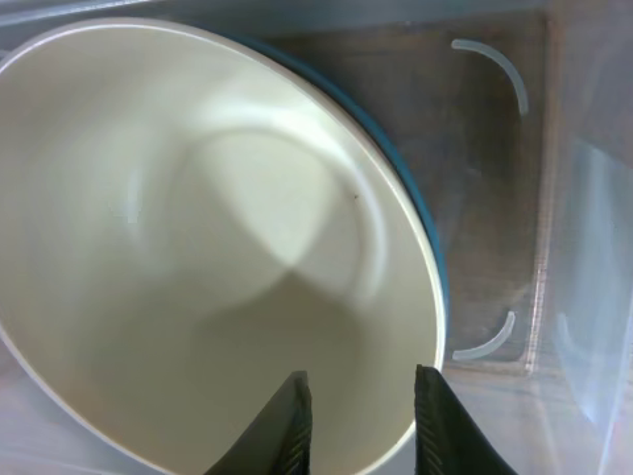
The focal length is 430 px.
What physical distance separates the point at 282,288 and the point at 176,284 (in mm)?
52

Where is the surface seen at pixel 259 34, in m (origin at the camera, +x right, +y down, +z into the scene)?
(-0.024, -0.087, 0.185)

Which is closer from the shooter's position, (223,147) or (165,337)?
(223,147)

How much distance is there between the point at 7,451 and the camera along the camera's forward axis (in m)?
0.413

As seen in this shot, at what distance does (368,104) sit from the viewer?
0.181 m

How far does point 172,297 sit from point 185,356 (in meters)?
0.029

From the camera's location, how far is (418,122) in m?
0.177

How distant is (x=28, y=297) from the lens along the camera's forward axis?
178mm

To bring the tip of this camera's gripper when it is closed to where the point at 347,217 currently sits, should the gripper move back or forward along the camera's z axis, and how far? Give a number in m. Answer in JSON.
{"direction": "forward", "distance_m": 0.080}

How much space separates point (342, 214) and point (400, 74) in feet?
0.203

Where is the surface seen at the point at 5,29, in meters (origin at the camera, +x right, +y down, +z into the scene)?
(-0.155, -0.104, 0.226)

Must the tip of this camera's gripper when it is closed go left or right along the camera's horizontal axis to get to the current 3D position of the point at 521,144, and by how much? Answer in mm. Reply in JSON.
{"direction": "right", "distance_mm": 76}

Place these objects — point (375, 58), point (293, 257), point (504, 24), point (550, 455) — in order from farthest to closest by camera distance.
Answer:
point (550, 455), point (293, 257), point (375, 58), point (504, 24)

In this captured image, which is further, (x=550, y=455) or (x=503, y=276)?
(x=550, y=455)

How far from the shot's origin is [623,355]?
0.612ft

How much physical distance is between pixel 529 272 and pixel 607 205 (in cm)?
4.2

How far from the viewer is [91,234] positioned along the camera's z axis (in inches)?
7.54

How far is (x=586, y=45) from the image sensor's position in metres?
0.147

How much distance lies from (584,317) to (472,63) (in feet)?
0.405

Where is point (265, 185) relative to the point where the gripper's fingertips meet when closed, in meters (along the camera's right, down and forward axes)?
(-0.029, -0.057, 0.089)

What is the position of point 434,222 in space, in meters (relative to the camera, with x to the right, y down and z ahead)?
(0.054, -0.007, 0.192)

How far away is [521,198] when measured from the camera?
175mm

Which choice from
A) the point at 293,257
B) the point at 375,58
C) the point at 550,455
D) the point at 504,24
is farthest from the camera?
the point at 550,455

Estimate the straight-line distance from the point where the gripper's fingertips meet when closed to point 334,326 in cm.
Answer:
9.0

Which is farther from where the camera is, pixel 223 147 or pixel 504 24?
pixel 223 147

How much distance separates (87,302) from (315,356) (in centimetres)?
10.1

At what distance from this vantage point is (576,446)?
21.4 centimetres
